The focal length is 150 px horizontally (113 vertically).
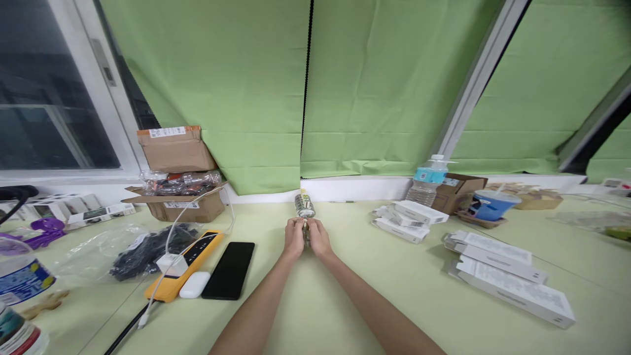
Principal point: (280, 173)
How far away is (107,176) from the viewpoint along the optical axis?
0.735m

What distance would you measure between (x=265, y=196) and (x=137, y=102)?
70.1 cm

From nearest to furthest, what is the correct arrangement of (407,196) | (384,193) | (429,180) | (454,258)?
1. (454,258)
2. (429,180)
3. (407,196)
4. (384,193)

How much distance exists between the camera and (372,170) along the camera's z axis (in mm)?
811

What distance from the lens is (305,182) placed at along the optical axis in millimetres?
695

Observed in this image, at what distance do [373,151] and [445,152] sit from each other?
0.341 meters

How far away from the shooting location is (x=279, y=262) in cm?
35.4

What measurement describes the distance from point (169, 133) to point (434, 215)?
37.99 inches

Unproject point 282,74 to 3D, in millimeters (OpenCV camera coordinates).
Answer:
(8, -477, 557)

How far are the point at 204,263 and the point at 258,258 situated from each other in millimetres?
136

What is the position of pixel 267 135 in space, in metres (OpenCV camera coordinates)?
(-0.054, -0.209, 0.632)

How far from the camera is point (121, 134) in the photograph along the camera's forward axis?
25.28 inches

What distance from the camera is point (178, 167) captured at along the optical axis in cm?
56.6

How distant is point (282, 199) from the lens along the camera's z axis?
0.716 metres

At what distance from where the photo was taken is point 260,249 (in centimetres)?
43.7

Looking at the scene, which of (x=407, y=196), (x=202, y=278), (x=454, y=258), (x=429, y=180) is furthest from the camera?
(x=407, y=196)

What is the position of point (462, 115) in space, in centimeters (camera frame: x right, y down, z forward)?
(78.9, -33.5, 66.9)

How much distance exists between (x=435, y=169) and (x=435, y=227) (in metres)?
0.286

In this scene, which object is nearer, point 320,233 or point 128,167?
point 320,233

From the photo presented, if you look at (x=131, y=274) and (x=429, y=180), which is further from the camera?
(x=429, y=180)

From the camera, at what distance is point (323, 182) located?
27.63 inches

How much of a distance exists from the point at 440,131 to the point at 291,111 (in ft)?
2.369
